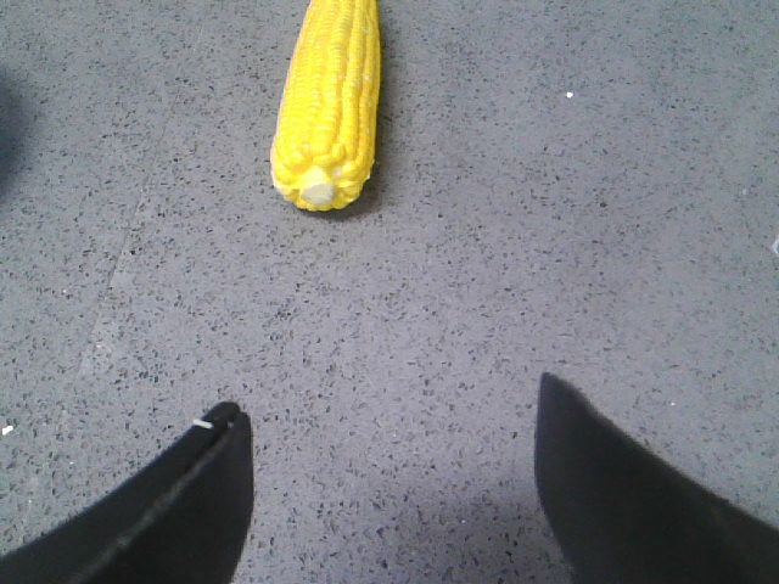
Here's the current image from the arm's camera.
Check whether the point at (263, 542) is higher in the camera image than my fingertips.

no

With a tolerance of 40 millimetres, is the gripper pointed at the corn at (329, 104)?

no

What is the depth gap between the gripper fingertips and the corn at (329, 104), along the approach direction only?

18.9 centimetres

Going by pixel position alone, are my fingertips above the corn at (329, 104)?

no

